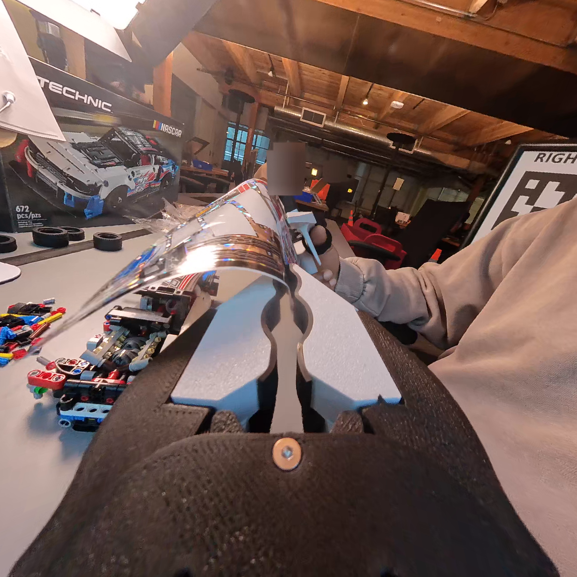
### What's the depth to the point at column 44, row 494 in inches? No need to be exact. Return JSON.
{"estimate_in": 5}

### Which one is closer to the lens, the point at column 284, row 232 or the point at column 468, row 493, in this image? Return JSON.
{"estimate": "point at column 468, row 493"}

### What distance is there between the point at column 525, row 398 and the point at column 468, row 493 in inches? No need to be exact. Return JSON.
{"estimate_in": 10}

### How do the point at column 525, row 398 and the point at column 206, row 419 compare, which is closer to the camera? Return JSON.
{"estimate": "point at column 206, row 419"}

